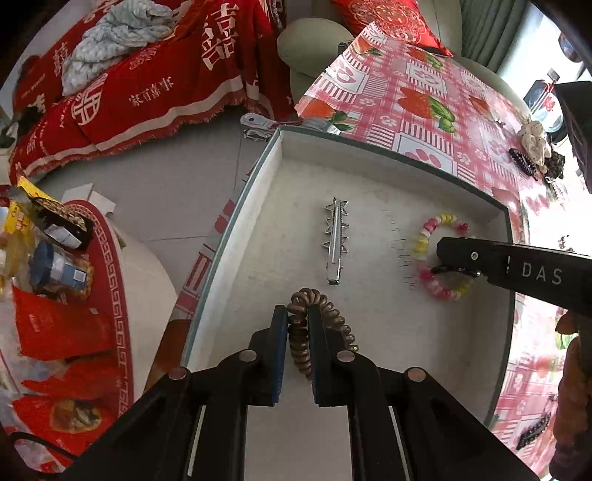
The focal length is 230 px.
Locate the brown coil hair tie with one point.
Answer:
[333, 313]

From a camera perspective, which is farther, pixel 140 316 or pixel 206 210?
pixel 206 210

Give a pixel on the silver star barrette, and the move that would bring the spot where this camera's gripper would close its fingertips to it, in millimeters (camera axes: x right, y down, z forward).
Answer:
(335, 241), offset (25, -43, 22)

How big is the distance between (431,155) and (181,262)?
0.766 metres

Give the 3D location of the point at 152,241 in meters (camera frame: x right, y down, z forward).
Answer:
(-0.554, -0.042, 0.740)

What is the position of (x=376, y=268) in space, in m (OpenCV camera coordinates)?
(0.054, 0.010, 0.151)

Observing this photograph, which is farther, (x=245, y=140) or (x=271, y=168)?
(x=245, y=140)

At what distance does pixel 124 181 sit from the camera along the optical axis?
0.818m

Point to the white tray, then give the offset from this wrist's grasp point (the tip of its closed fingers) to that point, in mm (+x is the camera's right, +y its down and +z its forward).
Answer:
(274,174), offset (-19, -96, 40)

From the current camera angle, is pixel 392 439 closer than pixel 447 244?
Yes

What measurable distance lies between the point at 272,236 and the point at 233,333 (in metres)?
0.071

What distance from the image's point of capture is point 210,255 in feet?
0.485

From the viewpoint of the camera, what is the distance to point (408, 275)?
0.149m

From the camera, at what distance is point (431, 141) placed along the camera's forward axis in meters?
0.198

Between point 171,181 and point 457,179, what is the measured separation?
96.1 centimetres

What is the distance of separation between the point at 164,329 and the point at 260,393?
52.5cm

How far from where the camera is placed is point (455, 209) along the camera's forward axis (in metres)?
0.162

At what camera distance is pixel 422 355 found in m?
0.131

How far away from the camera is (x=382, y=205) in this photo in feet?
0.542

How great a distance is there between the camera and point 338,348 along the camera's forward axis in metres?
0.083
